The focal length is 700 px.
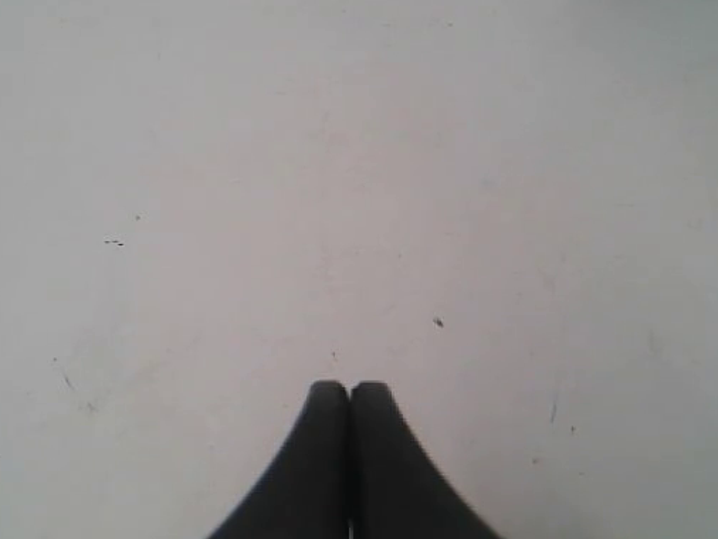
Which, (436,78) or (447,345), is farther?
(436,78)

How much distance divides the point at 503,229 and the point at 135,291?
0.526 ft

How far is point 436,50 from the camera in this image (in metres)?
0.386

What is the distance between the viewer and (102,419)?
261 millimetres

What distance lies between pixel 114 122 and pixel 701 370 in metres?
0.303

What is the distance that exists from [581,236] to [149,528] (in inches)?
7.83

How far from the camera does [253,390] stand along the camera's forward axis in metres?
0.262

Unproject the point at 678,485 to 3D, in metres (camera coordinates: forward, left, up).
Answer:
(0.222, -0.098, -0.066)

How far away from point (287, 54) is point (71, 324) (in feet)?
0.648

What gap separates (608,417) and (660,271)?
7.1 cm

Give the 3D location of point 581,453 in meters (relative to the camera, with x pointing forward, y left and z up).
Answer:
(0.233, -0.072, -0.060)

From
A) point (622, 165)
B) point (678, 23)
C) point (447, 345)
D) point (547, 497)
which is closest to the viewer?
point (547, 497)

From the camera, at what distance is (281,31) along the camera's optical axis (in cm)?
41.0

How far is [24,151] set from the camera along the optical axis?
0.365 metres

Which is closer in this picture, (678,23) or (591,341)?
(591,341)

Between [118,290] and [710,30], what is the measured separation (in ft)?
1.055

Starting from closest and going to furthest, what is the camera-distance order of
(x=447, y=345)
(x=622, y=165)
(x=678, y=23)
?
(x=447, y=345) → (x=622, y=165) → (x=678, y=23)

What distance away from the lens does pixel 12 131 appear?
37.6 centimetres

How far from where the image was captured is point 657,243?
0.943 feet

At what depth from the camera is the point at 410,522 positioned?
0.077 meters

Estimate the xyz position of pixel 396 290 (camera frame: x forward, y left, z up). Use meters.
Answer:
(0.285, -0.015, -0.008)

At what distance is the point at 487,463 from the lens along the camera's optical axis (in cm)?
23.3

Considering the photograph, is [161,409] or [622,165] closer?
[161,409]
